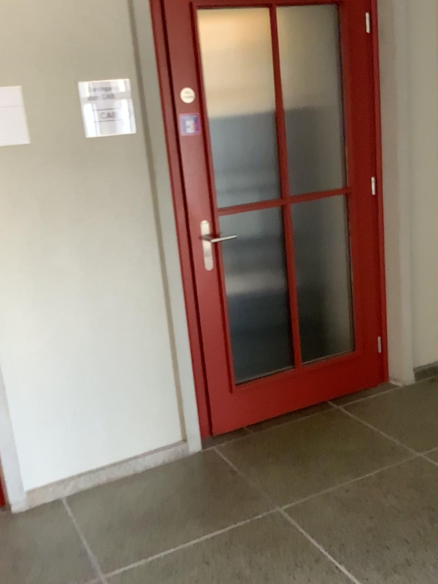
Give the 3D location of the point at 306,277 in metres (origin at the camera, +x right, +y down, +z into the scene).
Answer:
(0.51, -0.09, 3.86)

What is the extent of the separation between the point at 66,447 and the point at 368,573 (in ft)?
4.55

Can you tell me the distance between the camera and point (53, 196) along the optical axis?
2676mm

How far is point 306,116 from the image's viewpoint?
11.7 ft

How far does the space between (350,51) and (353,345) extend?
1526 mm

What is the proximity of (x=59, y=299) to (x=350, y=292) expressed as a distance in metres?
1.61

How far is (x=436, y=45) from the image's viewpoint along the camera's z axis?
131 inches

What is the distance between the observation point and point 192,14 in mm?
2832

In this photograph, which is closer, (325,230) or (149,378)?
(149,378)

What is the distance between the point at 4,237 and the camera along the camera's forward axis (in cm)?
262

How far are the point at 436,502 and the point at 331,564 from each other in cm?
55

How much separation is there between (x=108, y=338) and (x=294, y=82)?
1.59 metres

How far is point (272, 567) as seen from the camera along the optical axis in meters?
2.30

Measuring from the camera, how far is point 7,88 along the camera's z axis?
2.52 m

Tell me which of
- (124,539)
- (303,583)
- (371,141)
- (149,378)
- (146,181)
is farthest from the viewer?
(371,141)

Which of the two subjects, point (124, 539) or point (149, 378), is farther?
point (149, 378)

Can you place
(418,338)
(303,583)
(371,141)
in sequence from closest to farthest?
(303,583) → (371,141) → (418,338)

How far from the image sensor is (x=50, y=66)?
2.57 metres

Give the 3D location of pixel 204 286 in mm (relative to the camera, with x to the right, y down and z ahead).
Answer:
(-65, -26, 3104)

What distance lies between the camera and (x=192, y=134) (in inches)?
116

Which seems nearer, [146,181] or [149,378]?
[146,181]

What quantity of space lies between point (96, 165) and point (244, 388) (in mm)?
1332

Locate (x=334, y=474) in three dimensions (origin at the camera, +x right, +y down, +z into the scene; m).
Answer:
(0.49, 0.78, 2.83)
